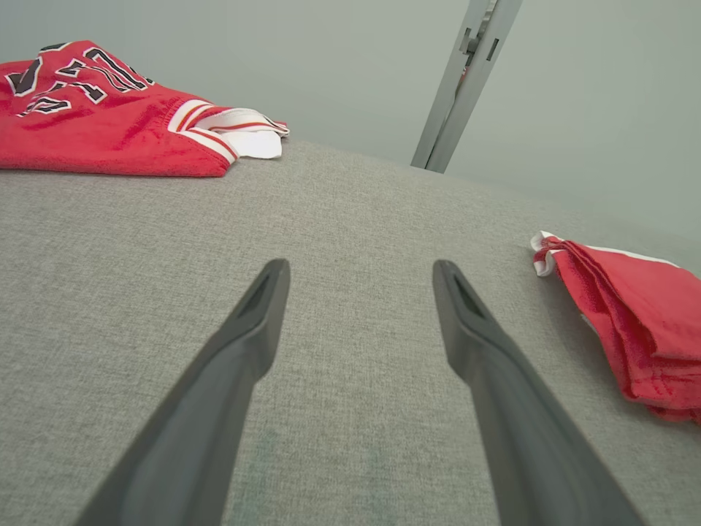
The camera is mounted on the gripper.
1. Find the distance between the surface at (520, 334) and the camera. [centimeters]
23.0
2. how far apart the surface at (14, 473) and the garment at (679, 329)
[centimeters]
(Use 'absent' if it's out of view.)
31.0
